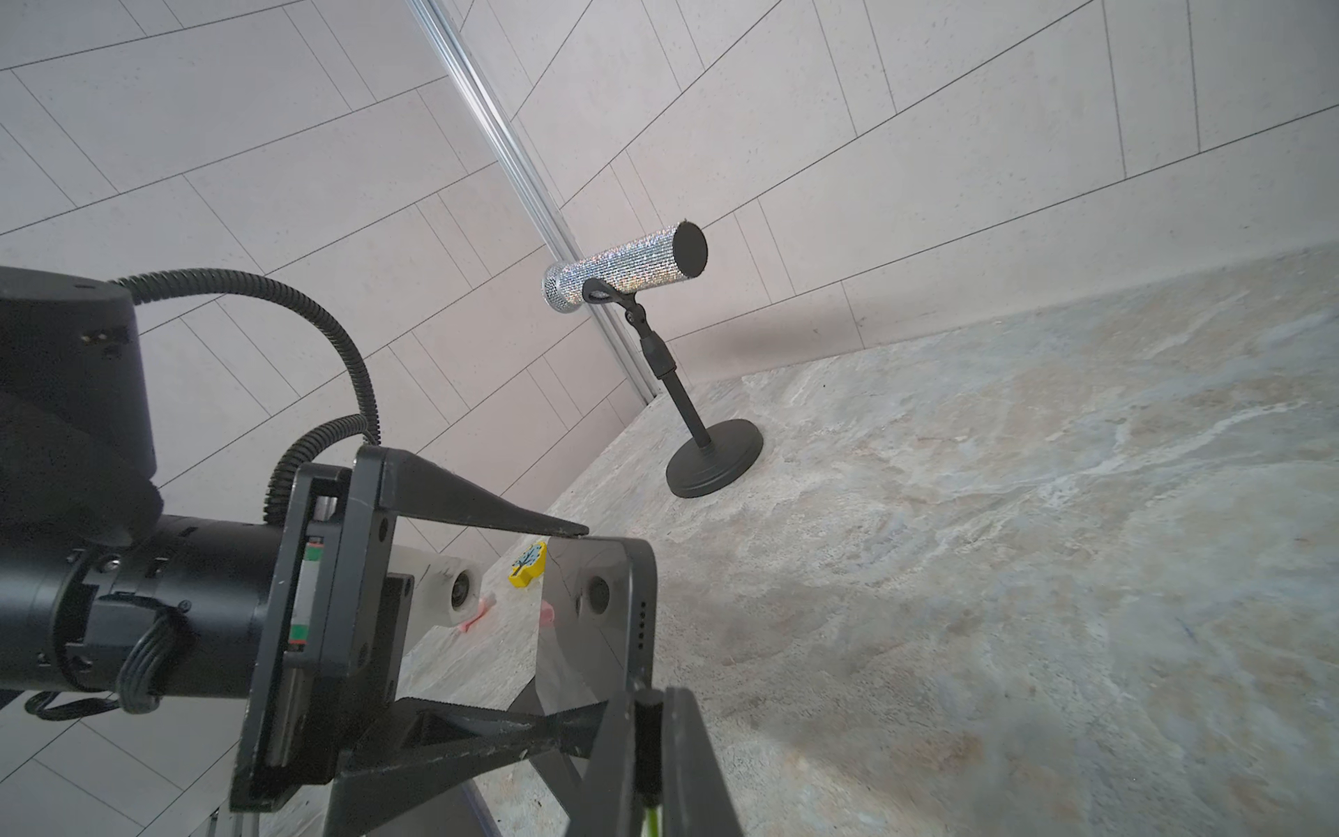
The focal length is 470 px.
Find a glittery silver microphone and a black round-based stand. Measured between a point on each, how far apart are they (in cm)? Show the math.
Glittery silver microphone: pixel (657, 259), depth ≈ 37.6 cm
Black round-based stand: pixel (704, 469), depth ≈ 49.7 cm
Gap in the image plane ≈ 17.1 cm
Depth gap = 49.7 − 37.6 = 12.1 cm
Straight-line distance = √(gap in the image plane² + depth gap²) = √(17.1² + 12.1²) = 20.9 cm
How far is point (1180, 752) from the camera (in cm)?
17.0
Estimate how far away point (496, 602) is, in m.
0.56
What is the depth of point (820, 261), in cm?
53.8
